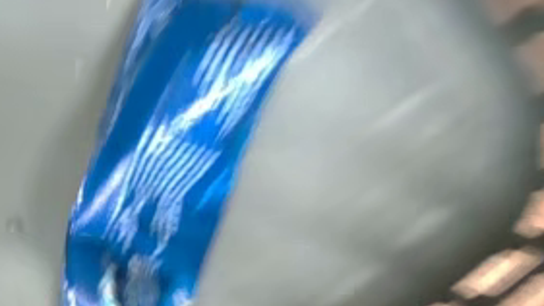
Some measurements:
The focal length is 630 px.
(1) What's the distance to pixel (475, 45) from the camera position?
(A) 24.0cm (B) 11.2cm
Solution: (A) 24.0cm
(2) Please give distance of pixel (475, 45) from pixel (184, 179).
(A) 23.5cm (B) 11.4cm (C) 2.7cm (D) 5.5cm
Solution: (B) 11.4cm
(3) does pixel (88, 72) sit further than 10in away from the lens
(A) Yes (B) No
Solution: (B) No
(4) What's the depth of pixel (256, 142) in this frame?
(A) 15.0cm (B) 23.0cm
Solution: (B) 23.0cm
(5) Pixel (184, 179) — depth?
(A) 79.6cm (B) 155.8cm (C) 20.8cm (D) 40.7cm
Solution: (C) 20.8cm
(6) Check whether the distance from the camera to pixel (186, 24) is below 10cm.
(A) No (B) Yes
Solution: (A) No
